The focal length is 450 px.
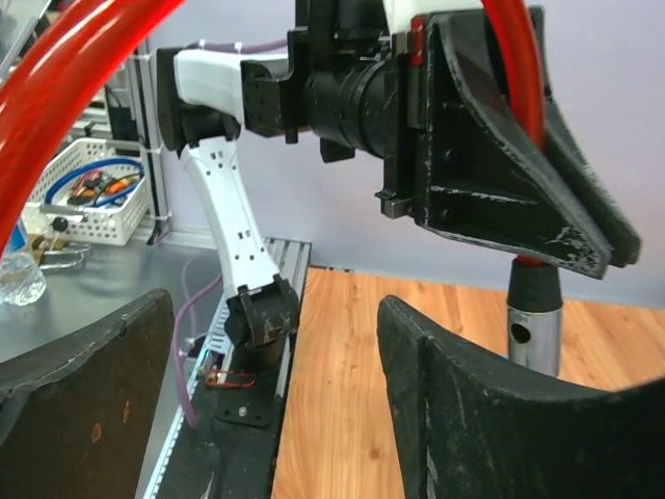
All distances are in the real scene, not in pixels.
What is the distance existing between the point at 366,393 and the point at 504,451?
1.883 ft

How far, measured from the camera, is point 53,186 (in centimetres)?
79.4

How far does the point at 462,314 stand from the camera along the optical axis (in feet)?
2.509

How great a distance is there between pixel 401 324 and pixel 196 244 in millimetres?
774

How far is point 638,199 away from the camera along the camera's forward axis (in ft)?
2.552

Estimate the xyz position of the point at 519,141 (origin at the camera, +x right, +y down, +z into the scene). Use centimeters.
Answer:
(7.6, -4.4, 18.9)

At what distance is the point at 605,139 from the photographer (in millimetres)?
725

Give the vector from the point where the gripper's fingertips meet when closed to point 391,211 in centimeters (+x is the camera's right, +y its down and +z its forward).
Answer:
(4.9, -3.6, 8.0)

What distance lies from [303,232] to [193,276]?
0.228 metres

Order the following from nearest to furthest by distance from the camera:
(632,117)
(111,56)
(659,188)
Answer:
(111,56)
(632,117)
(659,188)

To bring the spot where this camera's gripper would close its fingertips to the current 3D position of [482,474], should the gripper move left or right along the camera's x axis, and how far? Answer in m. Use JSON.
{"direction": "right", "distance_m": 0.043}

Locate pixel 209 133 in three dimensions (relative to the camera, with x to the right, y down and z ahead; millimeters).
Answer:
(-151, -142, 533)

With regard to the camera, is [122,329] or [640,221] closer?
[122,329]

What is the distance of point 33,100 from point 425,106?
0.166 metres

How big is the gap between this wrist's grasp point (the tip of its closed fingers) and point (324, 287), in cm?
63.5

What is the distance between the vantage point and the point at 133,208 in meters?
0.809

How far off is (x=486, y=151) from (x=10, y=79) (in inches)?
6.98

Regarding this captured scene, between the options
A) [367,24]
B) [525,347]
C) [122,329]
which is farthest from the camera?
[367,24]

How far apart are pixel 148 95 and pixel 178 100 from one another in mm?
236

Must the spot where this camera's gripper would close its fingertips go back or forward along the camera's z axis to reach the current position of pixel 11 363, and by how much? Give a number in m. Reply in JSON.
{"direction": "back", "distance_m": 0.067}

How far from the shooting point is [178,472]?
0.487m

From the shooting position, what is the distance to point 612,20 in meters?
0.632

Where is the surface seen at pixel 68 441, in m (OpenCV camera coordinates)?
(-0.048, 0.035, 0.076)

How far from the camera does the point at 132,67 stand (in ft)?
2.198

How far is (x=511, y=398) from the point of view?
6.3 centimetres

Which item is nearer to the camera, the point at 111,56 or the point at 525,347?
the point at 111,56

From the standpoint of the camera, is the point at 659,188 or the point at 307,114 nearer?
the point at 307,114
